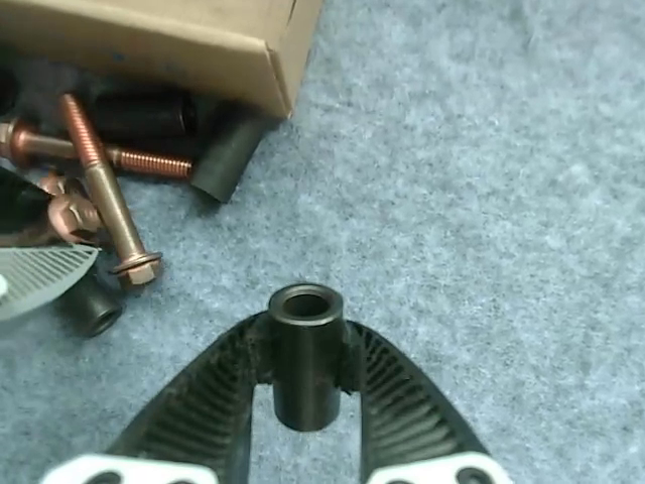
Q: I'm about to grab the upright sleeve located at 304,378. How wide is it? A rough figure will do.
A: 19mm
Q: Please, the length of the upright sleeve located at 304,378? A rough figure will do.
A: 39mm
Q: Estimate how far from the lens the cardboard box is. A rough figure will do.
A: 136mm
